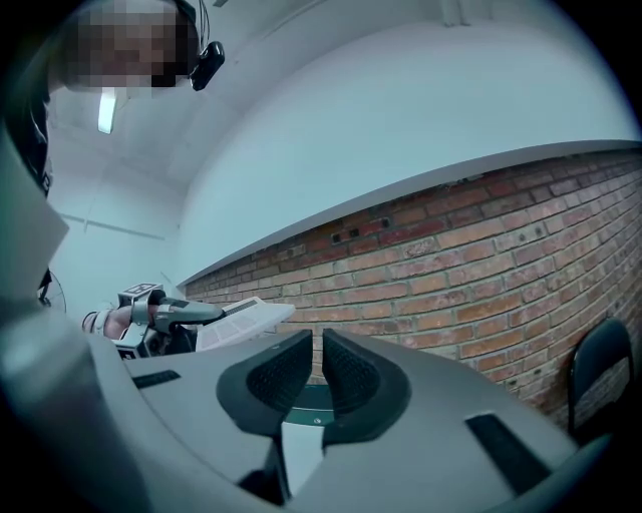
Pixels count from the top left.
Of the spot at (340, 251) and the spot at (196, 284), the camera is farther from the spot at (196, 284).
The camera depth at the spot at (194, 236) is 132.6 centimetres.
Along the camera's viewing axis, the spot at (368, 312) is 52.5 centimetres out.
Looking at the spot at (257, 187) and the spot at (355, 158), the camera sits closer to the spot at (355, 158).
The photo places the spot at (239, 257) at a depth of 90.1 centimetres.
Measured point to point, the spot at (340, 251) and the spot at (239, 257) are 66.9 centimetres apart.
